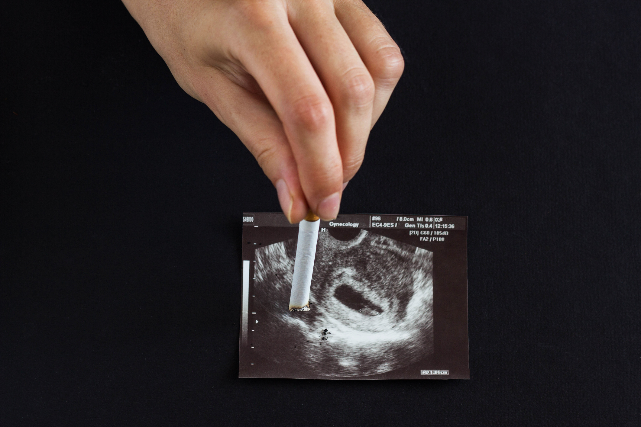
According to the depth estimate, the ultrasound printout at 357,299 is 25.8 centimetres from the camera.
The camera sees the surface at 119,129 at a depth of 26.2 centimetres.
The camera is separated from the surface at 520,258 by 26.5 centimetres.
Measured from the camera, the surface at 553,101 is 27.3 centimetres away.
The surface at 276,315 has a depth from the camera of 25.5 centimetres.
